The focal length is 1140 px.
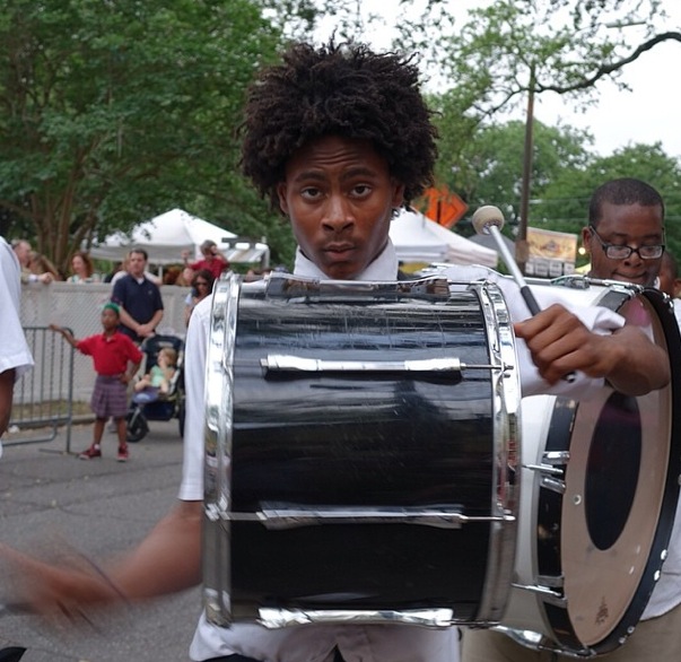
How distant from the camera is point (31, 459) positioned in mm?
9617

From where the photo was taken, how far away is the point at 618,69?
16219 millimetres

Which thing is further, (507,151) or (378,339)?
(507,151)

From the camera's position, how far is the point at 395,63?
88.0 inches

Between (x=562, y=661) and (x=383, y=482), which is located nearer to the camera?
(x=383, y=482)

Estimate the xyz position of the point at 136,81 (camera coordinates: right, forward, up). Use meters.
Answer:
(-2.79, 15.58, 3.40)

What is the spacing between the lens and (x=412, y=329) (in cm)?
178

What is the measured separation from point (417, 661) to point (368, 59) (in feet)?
3.73

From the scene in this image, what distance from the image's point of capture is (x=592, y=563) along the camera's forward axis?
2.57 metres

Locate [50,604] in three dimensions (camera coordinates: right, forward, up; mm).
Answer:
(-446, 1757, -421)

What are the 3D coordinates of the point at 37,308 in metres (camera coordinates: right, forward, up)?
(-3.22, 12.16, 0.23)

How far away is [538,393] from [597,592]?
0.77m

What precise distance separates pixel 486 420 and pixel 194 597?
4635 mm

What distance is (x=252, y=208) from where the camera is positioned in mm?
18422

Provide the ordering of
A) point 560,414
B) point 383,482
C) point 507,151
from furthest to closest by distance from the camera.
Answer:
point 507,151 > point 560,414 > point 383,482

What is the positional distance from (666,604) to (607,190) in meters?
1.32

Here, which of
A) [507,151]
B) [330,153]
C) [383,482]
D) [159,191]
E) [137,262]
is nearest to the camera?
[383,482]

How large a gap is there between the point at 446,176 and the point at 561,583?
19.1 metres

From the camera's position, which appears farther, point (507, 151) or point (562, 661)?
point (507, 151)

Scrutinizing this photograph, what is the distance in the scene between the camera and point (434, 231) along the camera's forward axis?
18328 millimetres

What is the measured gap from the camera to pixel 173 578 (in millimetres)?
1868

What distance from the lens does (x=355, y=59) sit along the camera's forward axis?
2.23 meters

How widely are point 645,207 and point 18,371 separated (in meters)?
1.94
